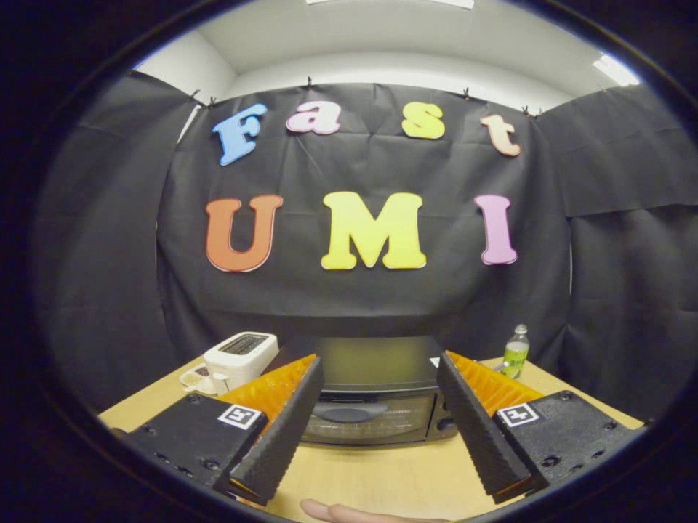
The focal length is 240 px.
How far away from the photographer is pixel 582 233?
0.65 meters

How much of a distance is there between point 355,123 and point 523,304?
1116mm

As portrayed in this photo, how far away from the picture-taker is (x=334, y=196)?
2.726 ft

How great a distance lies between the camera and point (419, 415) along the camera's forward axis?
0.27m

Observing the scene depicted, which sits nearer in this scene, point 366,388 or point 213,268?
point 366,388

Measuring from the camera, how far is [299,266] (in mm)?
776

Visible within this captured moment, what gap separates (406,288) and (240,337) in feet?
1.75

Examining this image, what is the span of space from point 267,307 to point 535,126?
1.70 m

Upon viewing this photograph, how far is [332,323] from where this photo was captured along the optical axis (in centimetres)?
73.1

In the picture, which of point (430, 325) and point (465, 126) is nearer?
point (430, 325)

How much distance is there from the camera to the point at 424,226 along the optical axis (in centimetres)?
80.2

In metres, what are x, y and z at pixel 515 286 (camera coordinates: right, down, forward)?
(0.635, 0.106, 0.748)

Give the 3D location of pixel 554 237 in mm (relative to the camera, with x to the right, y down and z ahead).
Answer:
(873, -132, 740)

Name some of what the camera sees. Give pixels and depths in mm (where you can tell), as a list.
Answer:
- green drink bottle (515,352): 404 mm
- white pop-up toaster (242,357): 421 mm
- black toaster oven (375,392): 268 mm
- wooden table (375,476)

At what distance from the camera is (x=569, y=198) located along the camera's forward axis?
704 mm

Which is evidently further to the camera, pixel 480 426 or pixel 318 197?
pixel 318 197

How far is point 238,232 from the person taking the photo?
31.61 inches

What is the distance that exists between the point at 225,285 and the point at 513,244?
108.1cm
